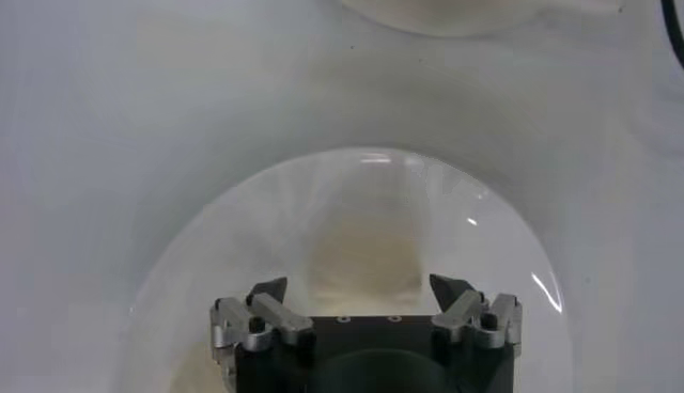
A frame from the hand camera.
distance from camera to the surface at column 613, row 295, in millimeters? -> About 297 millimetres.
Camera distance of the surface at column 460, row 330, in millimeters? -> About 150 millimetres.
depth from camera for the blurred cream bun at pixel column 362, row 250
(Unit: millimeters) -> About 248 millimetres.
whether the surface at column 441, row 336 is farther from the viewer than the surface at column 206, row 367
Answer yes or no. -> No.
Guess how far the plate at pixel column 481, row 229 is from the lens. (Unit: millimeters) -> About 259 millimetres.
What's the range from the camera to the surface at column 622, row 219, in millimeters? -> About 296 millimetres.
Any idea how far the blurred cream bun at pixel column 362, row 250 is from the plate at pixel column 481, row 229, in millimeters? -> About 90 millimetres.
